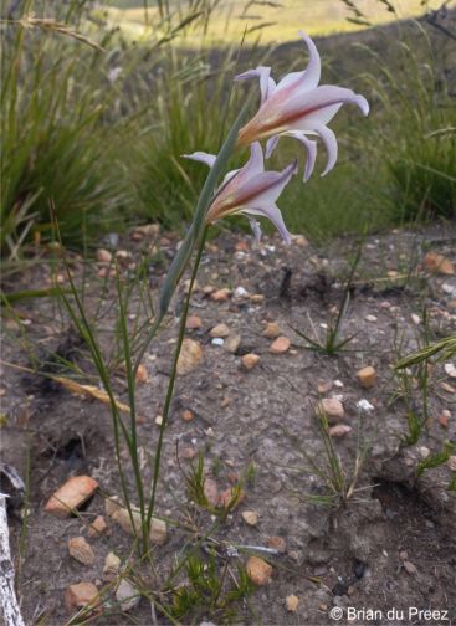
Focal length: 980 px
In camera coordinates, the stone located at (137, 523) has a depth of 609 millimeters.
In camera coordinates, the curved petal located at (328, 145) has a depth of 469 millimeters.
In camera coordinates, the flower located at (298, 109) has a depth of 459 millimeters.
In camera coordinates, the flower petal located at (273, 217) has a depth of 484 millimeters.
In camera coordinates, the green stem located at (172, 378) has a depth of 520 millimeters.
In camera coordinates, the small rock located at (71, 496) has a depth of 632 millimeters.
